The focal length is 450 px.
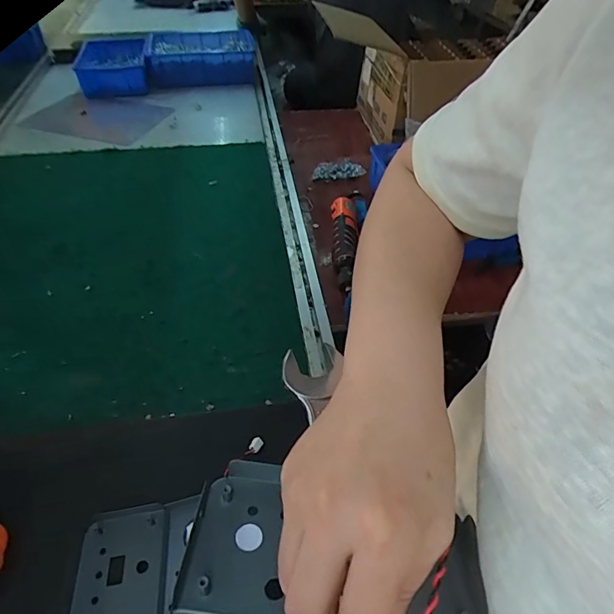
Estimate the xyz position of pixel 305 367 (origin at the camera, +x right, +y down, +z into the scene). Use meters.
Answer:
(-0.002, 0.080, 0.589)

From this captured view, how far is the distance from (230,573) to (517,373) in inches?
7.11

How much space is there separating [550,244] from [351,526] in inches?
5.21

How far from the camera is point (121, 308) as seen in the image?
2.132 ft

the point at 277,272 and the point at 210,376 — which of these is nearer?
the point at 210,376

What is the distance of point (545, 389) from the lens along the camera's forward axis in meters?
0.16

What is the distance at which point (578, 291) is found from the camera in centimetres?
16.0

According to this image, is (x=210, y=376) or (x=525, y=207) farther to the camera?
(x=210, y=376)

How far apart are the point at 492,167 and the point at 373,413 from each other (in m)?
0.15

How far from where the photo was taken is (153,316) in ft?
2.09

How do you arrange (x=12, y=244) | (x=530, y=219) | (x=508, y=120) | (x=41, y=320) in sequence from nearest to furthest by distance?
(x=530, y=219) → (x=508, y=120) → (x=41, y=320) → (x=12, y=244)

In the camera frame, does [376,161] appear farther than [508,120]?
Yes

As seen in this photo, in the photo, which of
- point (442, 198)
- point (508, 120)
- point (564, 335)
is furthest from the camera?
point (442, 198)

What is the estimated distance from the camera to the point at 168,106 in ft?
3.84

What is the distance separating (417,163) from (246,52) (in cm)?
128.6

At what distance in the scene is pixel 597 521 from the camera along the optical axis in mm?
148

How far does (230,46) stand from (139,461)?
50.93 inches

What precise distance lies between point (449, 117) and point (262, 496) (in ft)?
0.88

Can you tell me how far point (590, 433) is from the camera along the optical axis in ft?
0.49

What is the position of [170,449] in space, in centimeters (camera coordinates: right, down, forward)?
(-15.0, 15.6, 49.1)

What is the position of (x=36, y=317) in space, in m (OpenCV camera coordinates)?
(-0.385, 0.015, 0.636)

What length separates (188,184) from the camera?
0.89 metres

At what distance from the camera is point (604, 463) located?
0.15 metres
